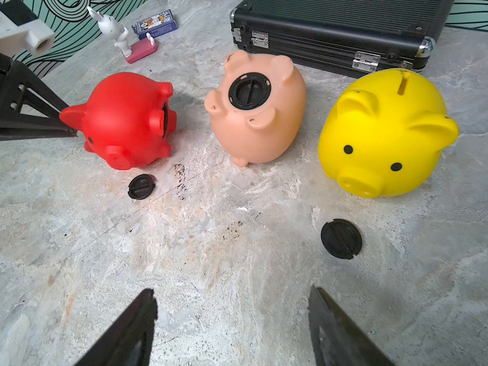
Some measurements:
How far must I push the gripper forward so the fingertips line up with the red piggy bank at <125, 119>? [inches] Something like 7.4 inches.
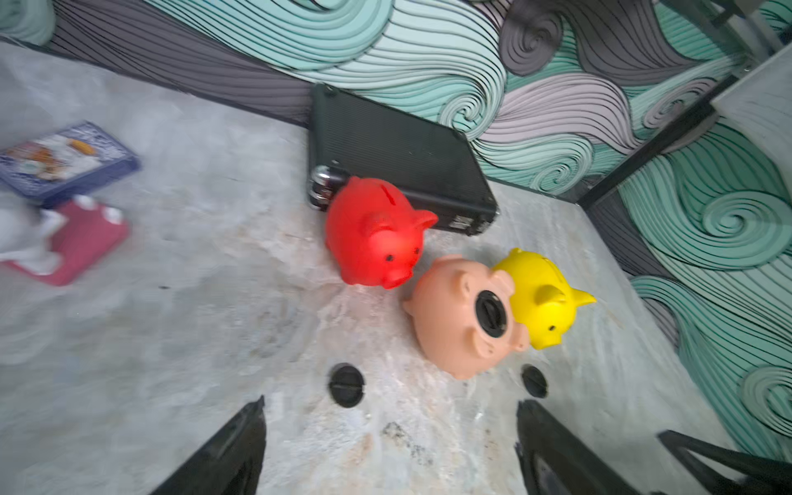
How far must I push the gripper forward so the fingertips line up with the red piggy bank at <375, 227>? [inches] Something like 7.5 inches.
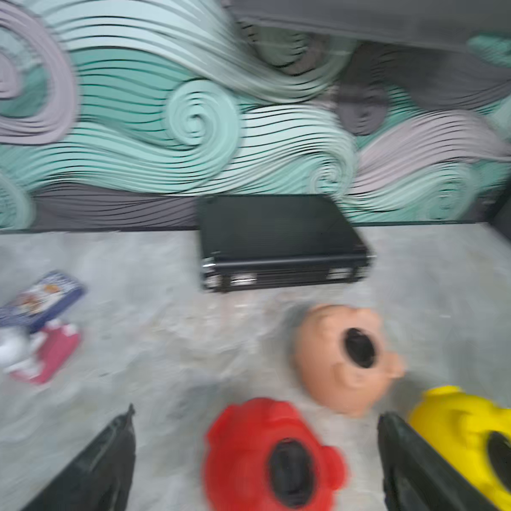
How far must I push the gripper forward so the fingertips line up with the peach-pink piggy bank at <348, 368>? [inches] Something like 6.0 inches.
